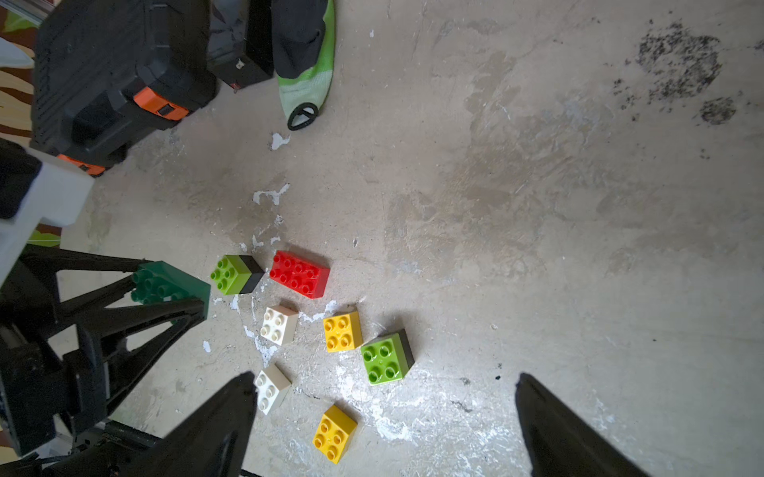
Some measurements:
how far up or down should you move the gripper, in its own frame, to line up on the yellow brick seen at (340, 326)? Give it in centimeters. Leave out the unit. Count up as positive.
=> -10.4
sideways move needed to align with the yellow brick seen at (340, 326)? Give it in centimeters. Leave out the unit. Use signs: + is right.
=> -4.0
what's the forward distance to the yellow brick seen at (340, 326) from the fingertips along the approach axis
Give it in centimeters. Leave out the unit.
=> 13.8
